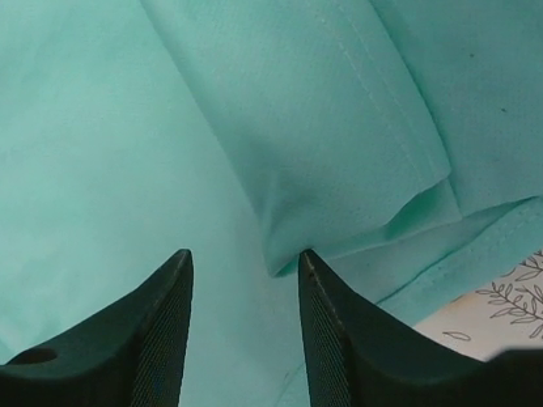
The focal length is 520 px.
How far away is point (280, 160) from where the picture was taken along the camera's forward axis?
0.501 feet

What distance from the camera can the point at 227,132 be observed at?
0.518 feet

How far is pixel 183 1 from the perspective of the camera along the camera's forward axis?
150mm

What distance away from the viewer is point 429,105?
16.0cm

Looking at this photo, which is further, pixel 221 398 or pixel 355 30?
pixel 221 398

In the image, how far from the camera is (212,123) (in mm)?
162

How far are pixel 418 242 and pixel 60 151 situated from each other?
149mm

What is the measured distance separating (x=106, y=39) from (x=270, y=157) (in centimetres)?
8.7

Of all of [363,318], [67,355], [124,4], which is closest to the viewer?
[67,355]

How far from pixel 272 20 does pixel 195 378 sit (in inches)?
6.27

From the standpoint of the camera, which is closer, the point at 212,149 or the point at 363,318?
the point at 363,318

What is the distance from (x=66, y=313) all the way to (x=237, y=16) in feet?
0.562

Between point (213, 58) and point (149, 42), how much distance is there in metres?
0.046

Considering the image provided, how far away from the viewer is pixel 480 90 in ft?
0.505

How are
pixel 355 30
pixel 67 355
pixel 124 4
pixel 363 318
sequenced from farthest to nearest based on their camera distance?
pixel 124 4 > pixel 355 30 > pixel 363 318 > pixel 67 355

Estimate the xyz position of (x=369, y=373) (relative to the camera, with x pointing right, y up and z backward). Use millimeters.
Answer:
(12, -21, -65)

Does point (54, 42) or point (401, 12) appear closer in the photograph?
point (401, 12)

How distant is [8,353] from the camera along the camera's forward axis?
0.890 feet

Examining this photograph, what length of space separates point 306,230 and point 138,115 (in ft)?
0.277

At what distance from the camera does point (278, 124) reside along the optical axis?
150 mm

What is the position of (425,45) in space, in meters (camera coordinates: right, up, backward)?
(0.046, 0.047, -0.155)

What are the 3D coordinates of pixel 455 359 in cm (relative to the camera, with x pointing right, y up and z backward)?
(2.7, -2.3, -7.7)

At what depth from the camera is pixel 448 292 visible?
0.176 m
